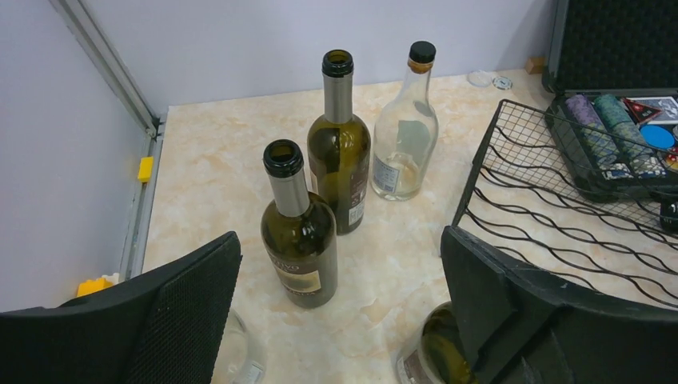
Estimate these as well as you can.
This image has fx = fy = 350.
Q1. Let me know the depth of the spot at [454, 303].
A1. ~13.3cm

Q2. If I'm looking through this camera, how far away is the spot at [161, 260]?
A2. ~51.2cm

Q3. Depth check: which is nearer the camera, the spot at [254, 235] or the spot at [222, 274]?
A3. The spot at [222, 274]

